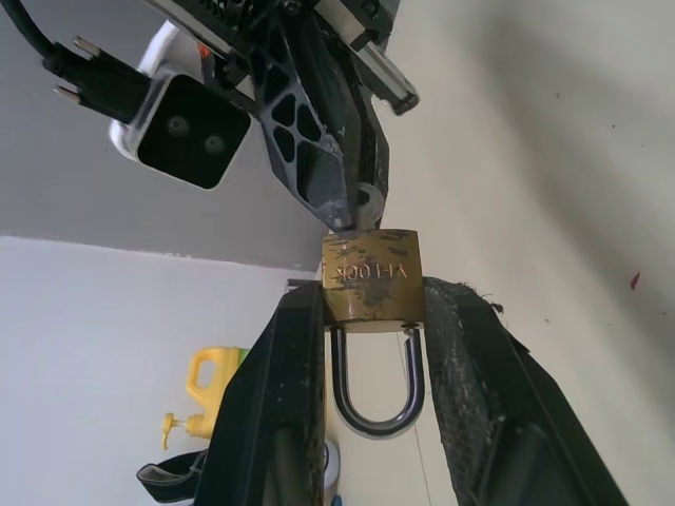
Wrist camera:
**what is distance between the point at 276,261 and the point at 578,271
(A) 71.2cm
(B) 130.7cm**
A

**Find the real distance, not the image one, between the point at 185,439 and the point at 622,232.
(A) 30.1cm
(B) 62.0cm
(C) 14.6cm
(D) 7.1cm**
B

**Range to the point at 622,232?
(A) 16.7cm
(B) 11.1cm**
A

**How far away from the viewer does the point at 616,320 sit?
(A) 6.0cm
(B) 10.0cm
(C) 16.6cm**
C

**How far are the point at 222,285 and the point at 599,248 from each other?
(A) 189.0cm
(B) 116.9cm
(C) 72.3cm
(D) 305.5cm**
C

**What's nearer the camera in this picture, the point at 222,285 or the point at 185,439?
(A) the point at 222,285
(B) the point at 185,439**
B

**distance camera the point at 276,261
(A) 51.9cm
(B) 86.0cm**
B

**depth of the point at 578,271
(A) 41.2cm
(B) 8.6cm
(C) 18.8cm
(D) 90.2cm**
C

